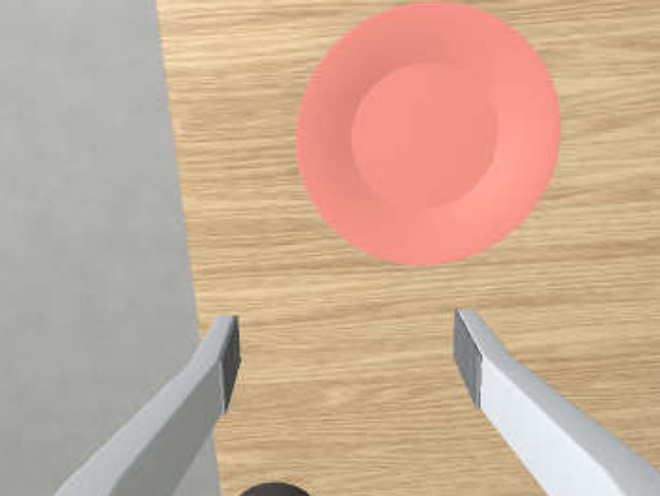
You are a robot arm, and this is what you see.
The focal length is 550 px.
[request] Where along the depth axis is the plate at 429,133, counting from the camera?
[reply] 16.7 inches
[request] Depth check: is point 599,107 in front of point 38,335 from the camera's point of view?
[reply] Yep
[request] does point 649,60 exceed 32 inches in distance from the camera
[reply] Nope
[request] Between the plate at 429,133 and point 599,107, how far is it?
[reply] 5.3 inches
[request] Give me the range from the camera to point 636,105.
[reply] 16.7 inches
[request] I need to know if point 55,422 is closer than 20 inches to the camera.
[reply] Nope
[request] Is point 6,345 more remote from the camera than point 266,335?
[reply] Yep
